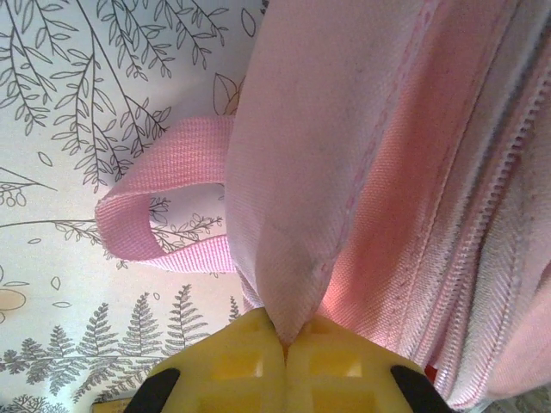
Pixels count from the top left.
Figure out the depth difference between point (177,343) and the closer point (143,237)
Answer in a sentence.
Point (177,343) sits deeper in the scene than point (143,237), by 5.4cm.

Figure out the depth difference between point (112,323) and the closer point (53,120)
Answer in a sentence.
Point (112,323) sits deeper in the scene than point (53,120), by 5.1cm.

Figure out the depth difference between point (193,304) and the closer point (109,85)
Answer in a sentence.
Point (193,304) sits deeper in the scene than point (109,85), by 6.5cm.

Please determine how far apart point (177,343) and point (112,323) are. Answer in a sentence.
Point (177,343) and point (112,323) are 4.0cm apart.

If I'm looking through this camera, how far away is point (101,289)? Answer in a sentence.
The photo places point (101,289) at a depth of 14.8cm.

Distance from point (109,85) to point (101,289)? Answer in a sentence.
The vector from point (101,289) to point (109,85) has a length of 8.8cm.

